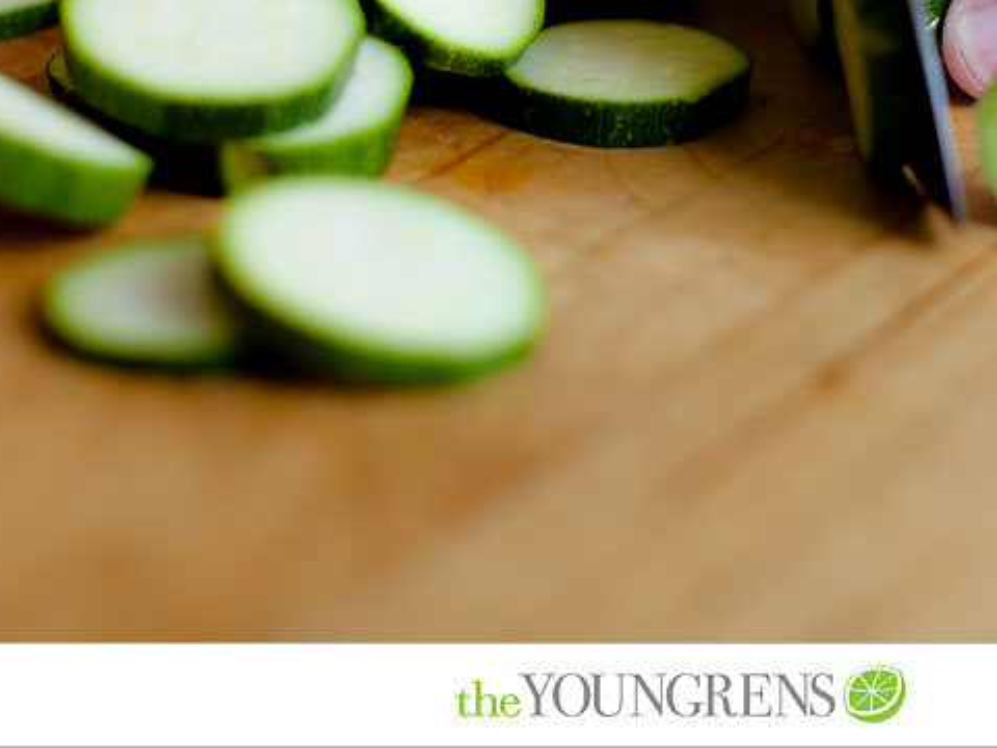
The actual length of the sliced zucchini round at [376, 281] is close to 0.04 metres.
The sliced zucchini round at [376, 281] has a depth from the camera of 0.30 metres.
